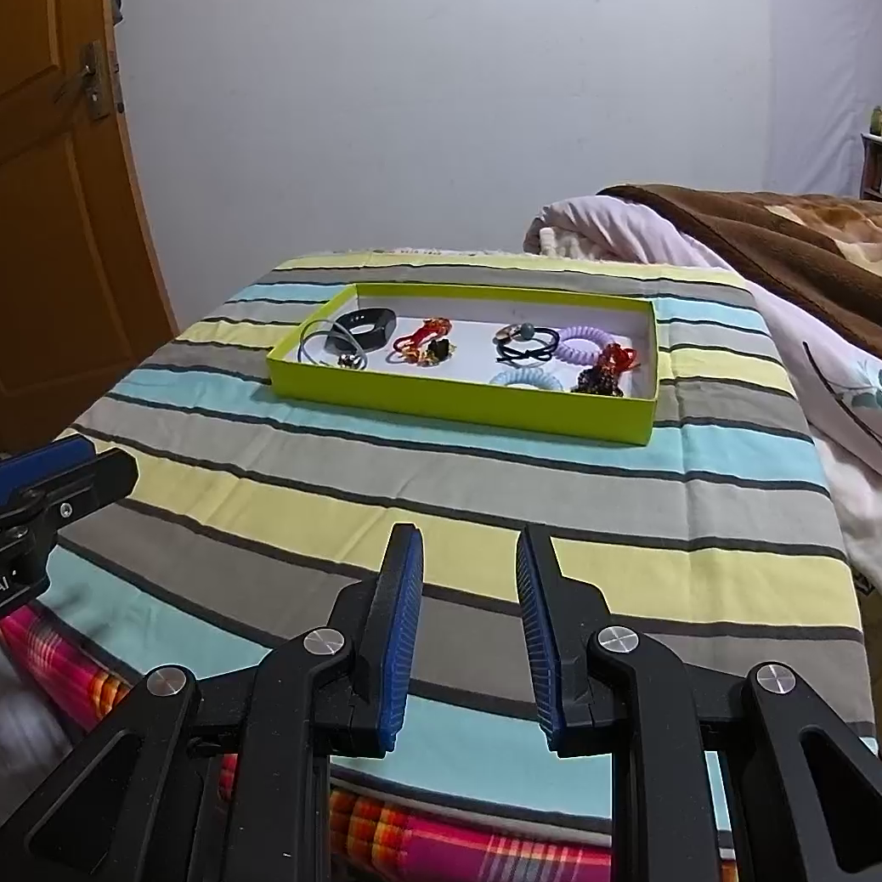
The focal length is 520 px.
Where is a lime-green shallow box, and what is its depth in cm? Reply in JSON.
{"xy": [452, 389], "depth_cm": 33.3}
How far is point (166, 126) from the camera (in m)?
1.118
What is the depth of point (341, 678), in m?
0.075
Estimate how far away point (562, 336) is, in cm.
42.4
